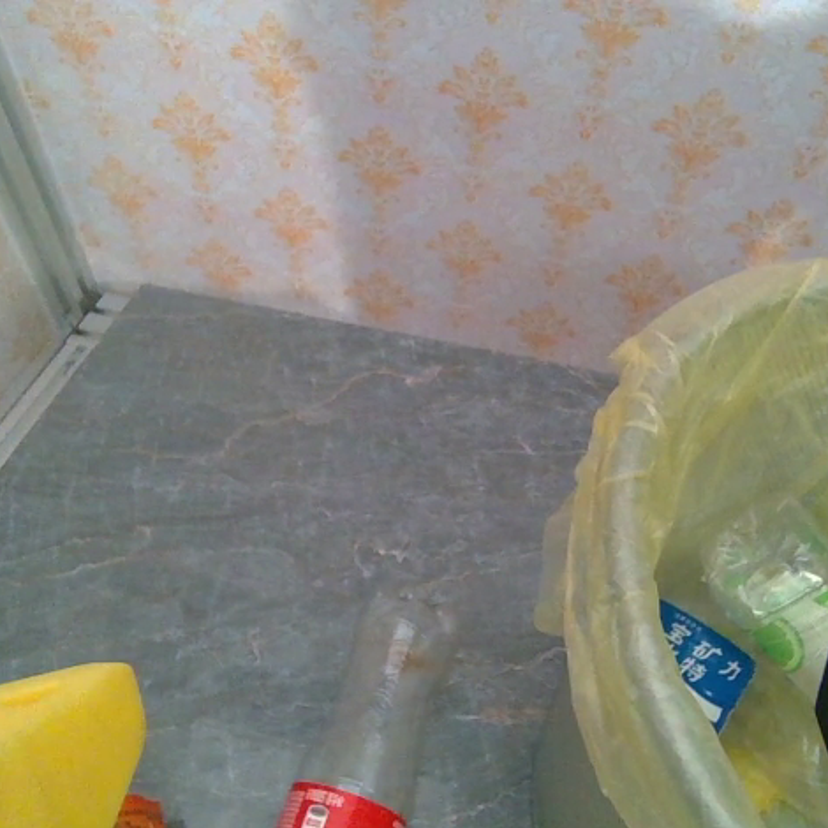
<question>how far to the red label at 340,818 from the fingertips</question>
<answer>28.0 cm</answer>
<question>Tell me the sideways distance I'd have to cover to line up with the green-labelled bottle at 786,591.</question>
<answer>Right by 14.2 cm</answer>
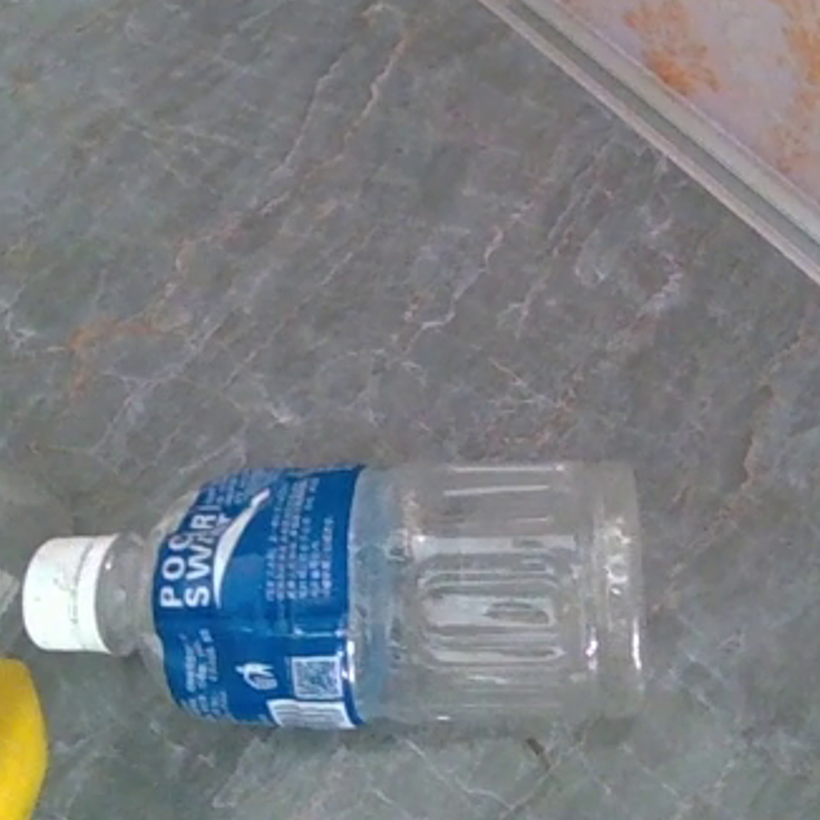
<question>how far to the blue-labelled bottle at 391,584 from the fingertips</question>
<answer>15.3 cm</answer>
